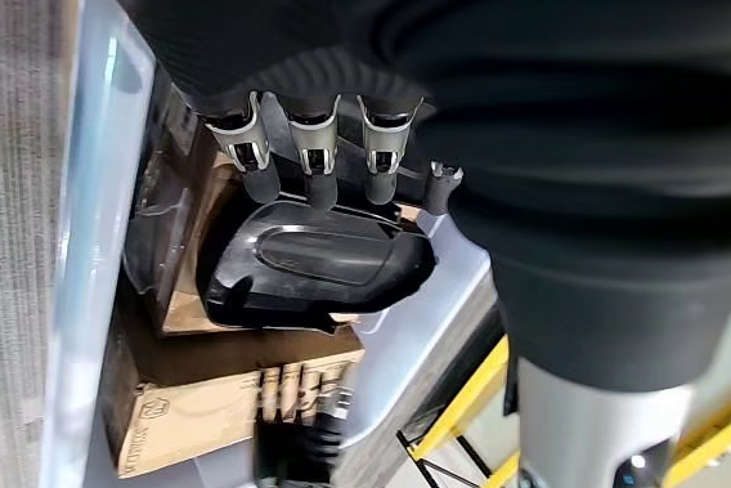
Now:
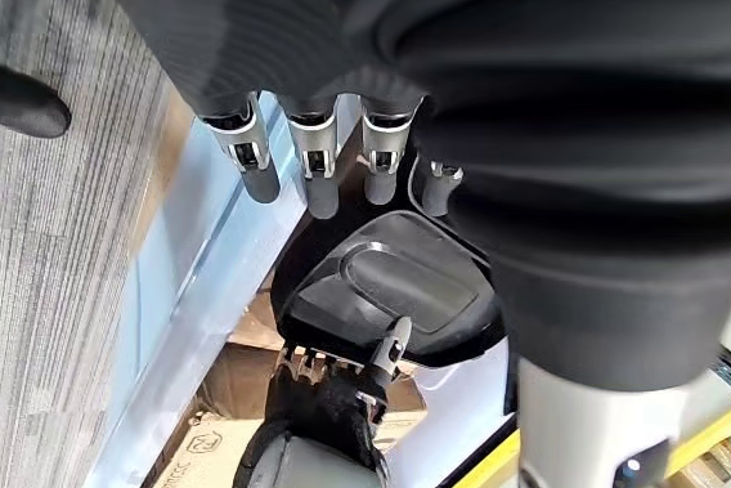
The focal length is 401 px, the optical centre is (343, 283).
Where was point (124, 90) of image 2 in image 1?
[20, 107]
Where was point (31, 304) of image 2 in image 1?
out of view
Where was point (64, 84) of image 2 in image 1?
out of view
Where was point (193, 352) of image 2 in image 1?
[83, 353]
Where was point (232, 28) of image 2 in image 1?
on the gripper
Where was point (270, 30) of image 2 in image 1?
on the gripper
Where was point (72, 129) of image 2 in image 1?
out of view
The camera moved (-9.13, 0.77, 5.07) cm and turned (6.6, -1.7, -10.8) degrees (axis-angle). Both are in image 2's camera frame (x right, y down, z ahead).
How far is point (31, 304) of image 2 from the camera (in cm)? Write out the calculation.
Match in image 1: out of view, so can't triangulate
Estimated depth ≈ 74.0 cm
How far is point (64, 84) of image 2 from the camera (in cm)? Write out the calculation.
Match in image 1: out of view, so can't triangulate
Estimated depth ≈ 55.9 cm
